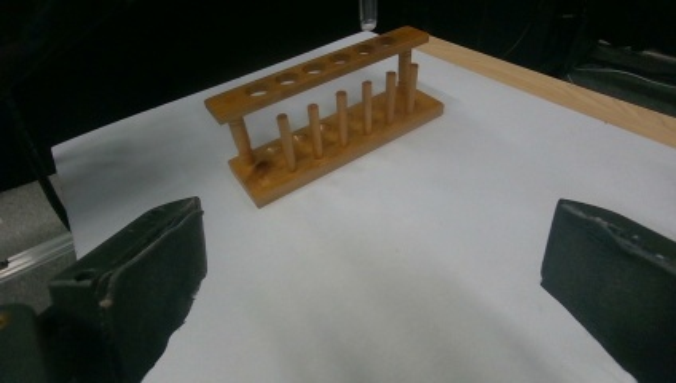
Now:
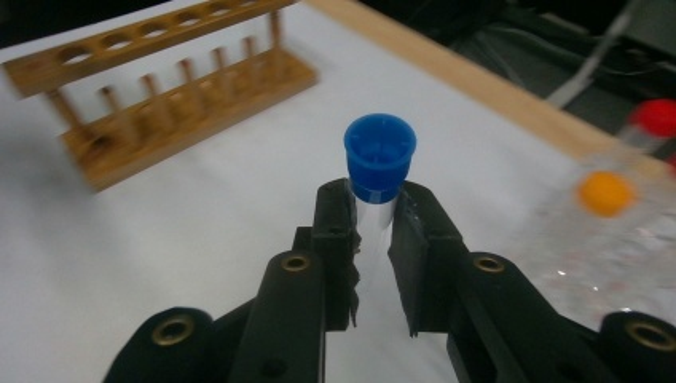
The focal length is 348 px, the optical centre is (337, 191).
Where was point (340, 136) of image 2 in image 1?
[474, 160]
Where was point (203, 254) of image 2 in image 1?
[361, 263]
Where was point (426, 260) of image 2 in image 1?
on the gripper
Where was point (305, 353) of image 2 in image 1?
on the gripper
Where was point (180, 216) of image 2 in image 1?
[335, 229]
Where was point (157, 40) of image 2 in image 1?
[318, 76]
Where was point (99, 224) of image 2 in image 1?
[265, 234]
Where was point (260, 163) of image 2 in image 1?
[401, 184]
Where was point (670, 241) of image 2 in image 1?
out of view
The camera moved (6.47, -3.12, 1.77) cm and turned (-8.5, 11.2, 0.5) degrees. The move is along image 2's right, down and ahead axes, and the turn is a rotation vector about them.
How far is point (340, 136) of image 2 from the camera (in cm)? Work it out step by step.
In image 1: (474, 160)
Lens distortion: small
Without the rotation = (474, 160) rotated by (8.5, -11.2, -0.5) degrees = (402, 109)
Disparity in x = 402 - 340 = 62 px
Pixels from centre = 402 - 337 = 65 px
Depth = (focal length · move right - pixels from centre · move ahead) / disparity = (348 · 6.47 - 65 · 1.77) / 62 = (2251.56 - 115.05) / 62 = 2136.51 / 62 = 34.5 cm
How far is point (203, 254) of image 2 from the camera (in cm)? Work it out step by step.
In image 1: (361, 263)
Lens distortion: small
Without the rotation = (361, 263) rotated by (8.5, -11.2, -0.5) degrees = (293, 211)
Disparity in x = 293 - 203 = 90 px
Pixels from centre = 293 - 337 = -44 px
Depth = (focal length · move right - pixels from centre · move ahead) / disparity = (348 · 6.47 - (-44) · 1.77) / 90 = (2251.56 - (-77.88)) / 90 = 2329.44 / 90 = 25.9 cm
